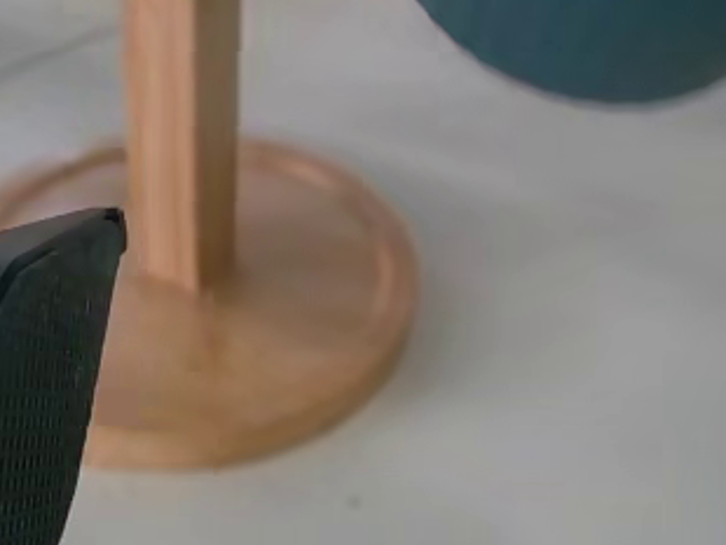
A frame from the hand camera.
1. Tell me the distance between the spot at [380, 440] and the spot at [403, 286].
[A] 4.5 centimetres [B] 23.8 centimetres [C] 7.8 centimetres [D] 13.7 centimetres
A
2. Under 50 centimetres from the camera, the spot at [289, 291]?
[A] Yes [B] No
A
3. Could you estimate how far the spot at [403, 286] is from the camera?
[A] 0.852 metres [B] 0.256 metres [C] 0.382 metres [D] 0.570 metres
B
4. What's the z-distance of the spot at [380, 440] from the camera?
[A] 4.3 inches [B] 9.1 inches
B
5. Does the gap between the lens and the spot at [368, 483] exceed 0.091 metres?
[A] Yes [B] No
A
